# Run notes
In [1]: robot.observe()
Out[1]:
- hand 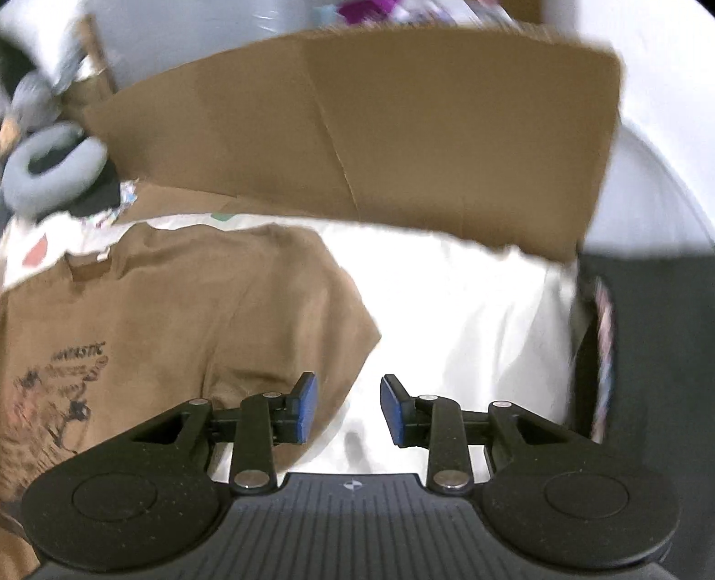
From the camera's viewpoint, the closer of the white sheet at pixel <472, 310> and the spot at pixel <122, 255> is the white sheet at pixel <472, 310>.
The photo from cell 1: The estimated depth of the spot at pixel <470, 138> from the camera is 21 cm.
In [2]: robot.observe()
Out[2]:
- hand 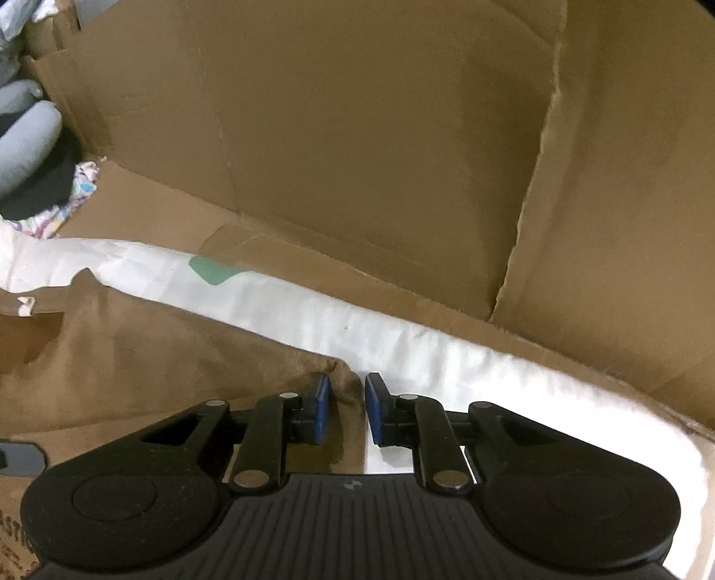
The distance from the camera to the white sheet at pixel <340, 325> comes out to 18 cm.
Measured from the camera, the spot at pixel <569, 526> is 4 cm away.
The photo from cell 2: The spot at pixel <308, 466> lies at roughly 12 cm from the camera.
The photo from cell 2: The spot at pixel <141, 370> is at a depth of 16 cm.
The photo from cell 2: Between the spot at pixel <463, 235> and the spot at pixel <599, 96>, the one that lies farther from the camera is the spot at pixel <463, 235>.
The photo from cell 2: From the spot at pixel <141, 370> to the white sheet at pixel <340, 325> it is 11 cm.
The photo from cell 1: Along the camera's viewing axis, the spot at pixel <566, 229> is 22 cm out.
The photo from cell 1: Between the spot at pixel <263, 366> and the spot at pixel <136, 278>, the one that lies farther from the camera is the spot at pixel <136, 278>.
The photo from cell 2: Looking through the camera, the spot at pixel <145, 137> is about 29 cm away.
